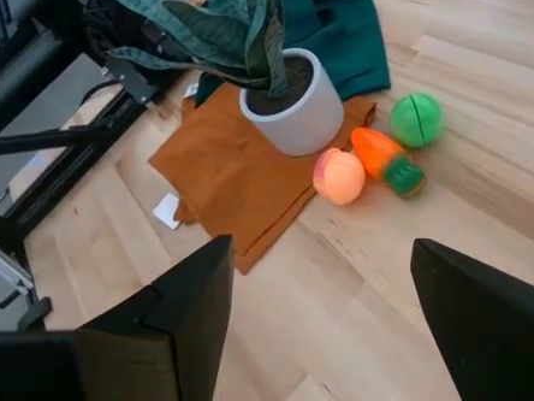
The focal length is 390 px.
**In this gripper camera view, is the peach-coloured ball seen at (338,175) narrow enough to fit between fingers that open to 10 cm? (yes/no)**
Yes.

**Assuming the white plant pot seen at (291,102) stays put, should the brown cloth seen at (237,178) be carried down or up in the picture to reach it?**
Up.

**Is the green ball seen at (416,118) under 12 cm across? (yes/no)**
Yes.

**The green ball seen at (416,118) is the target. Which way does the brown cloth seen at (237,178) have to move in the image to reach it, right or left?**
Right.

